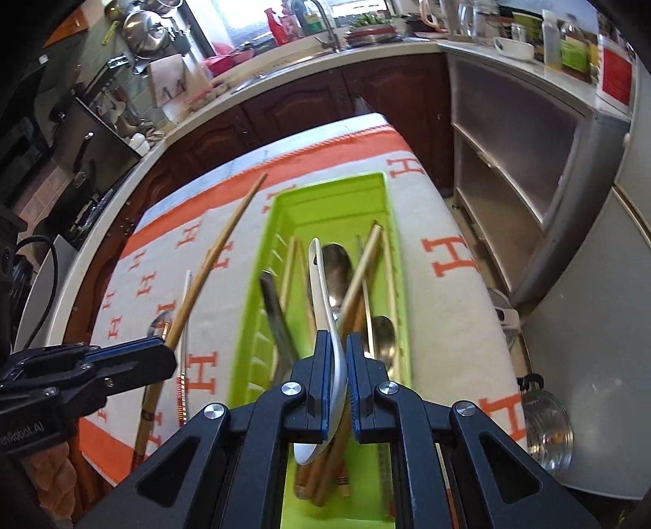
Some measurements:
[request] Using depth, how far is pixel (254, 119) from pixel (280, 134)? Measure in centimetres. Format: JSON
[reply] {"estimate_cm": 11.9}
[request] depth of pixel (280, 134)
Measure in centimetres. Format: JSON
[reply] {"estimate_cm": 80.0}
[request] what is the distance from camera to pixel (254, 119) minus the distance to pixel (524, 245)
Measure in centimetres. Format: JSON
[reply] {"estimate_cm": 18.4}
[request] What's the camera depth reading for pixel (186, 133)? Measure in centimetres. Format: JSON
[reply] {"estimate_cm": 71.0}
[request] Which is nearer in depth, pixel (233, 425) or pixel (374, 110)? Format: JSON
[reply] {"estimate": "pixel (233, 425)"}
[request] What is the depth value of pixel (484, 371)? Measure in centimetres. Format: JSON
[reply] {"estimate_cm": 14.8}
